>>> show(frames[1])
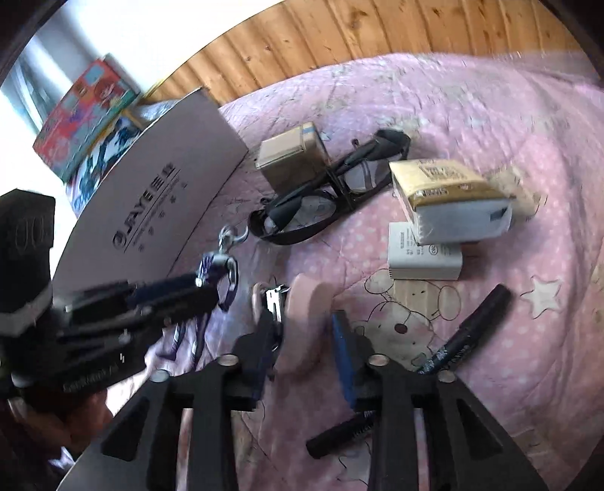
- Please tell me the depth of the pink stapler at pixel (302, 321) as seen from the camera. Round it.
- approximately 12 cm
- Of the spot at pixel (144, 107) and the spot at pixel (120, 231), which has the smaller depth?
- the spot at pixel (120, 231)
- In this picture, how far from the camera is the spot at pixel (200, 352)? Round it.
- approximately 16 cm
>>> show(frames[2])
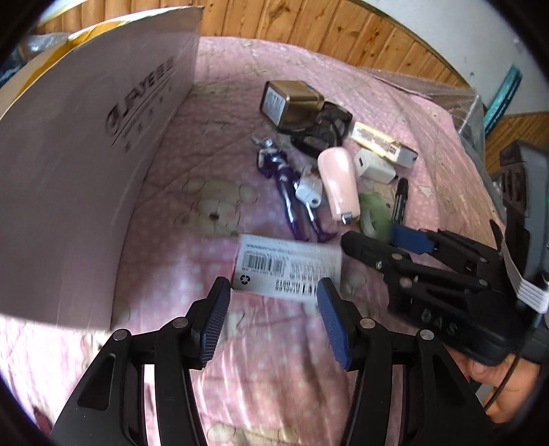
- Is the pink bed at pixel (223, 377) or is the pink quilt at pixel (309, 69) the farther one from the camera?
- the pink quilt
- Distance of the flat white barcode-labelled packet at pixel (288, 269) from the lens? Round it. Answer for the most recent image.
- approximately 13 cm
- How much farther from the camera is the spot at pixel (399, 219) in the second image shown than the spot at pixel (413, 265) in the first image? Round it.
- 8 cm
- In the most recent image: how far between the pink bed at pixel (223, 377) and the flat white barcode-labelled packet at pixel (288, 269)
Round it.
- approximately 8 cm
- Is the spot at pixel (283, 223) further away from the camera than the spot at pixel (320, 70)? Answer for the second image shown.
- no
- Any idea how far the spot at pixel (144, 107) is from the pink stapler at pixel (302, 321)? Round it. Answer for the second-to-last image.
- approximately 97 cm
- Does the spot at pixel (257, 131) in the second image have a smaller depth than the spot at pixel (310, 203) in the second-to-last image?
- no
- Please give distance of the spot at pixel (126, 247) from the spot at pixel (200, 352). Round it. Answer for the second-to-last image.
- approximately 13 cm
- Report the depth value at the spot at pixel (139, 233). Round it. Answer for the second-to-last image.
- approximately 20 cm
